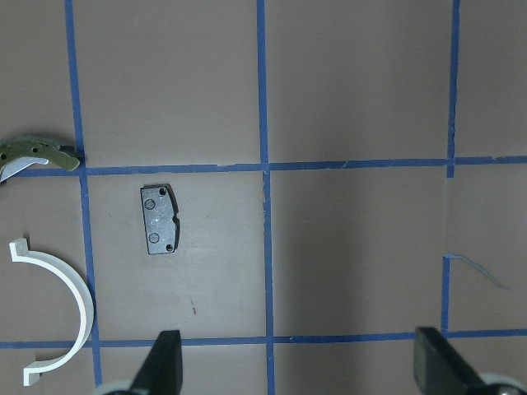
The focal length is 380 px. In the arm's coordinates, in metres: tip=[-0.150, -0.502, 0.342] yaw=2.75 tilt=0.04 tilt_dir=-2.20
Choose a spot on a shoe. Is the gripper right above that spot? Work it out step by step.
Shoe: at (38, 155)
Spot straight below the gripper: (274, 222)
Gap right in the picture ~ -0.296 m
Gap up in the picture ~ 0.095 m
Picture right, in the arm's axes = (cos(yaw), sin(yaw)) = (cos(2.75), sin(2.75)) = (-0.924, 0.382)
Picture up, in the arm's axes = (-sin(yaw), cos(yaw)) = (-0.382, -0.924)
Move = gap right * picture right + gap up * picture up = -0.296 * (-0.924, 0.382) + 0.095 * (-0.382, -0.924) = (0.237, -0.201) m
New position = tip + move = (-0.150, -0.502) + (0.237, -0.201) = (0.087, -0.703) m
Distance to move = sqrt(0.237**2 + (-0.201)**2) = 0.311 m
Lined up (within 0.02 m)? 0.311 >= 0.02, so no
